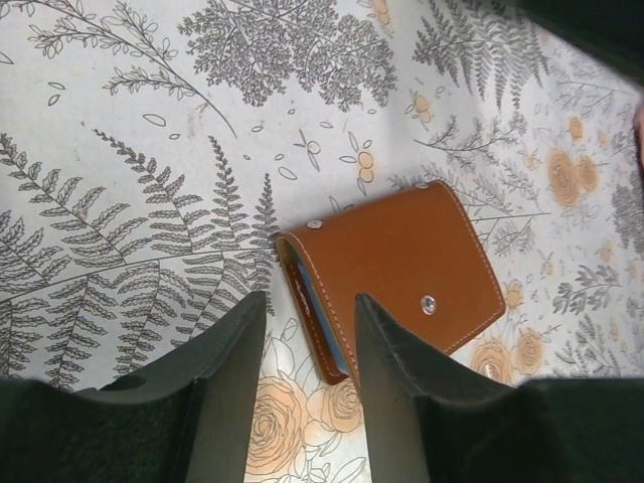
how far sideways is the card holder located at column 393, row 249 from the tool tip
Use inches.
right: 1.4 inches
